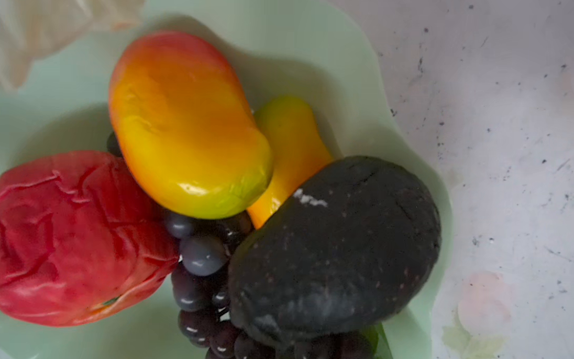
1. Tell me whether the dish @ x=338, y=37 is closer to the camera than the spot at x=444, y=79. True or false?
true
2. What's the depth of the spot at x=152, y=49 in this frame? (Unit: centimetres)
14.5 centimetres
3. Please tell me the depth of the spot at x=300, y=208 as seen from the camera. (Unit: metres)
0.111 metres
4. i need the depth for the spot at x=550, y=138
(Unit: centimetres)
16.7 centimetres
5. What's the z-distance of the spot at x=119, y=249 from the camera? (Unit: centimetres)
15.8 centimetres
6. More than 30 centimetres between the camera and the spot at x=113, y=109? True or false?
false
